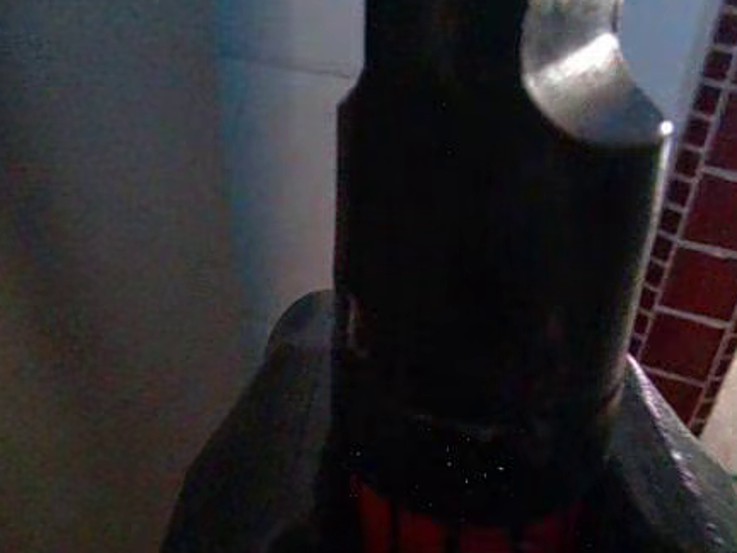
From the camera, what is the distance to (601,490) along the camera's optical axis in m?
0.06

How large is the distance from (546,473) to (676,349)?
44.1 centimetres

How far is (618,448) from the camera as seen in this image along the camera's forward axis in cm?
6.2

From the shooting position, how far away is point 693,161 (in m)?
0.40

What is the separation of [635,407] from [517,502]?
1.6 centimetres

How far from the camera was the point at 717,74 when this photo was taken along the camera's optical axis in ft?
1.22

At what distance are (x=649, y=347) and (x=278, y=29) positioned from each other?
0.33m

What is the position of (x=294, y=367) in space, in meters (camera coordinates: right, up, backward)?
(-0.008, -0.009, -0.071)

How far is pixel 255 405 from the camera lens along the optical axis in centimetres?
6.8

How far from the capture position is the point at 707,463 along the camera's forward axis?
0.06m

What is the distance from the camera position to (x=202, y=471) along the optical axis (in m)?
0.06

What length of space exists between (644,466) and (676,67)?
0.38 metres

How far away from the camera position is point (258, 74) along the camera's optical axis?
504 mm

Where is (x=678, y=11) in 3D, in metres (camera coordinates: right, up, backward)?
(0.165, 0.141, -0.369)

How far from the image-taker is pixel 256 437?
2.50 inches

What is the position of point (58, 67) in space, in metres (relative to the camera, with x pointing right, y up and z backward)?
(-0.141, 0.095, -0.321)

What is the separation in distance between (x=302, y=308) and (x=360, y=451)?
28 millimetres
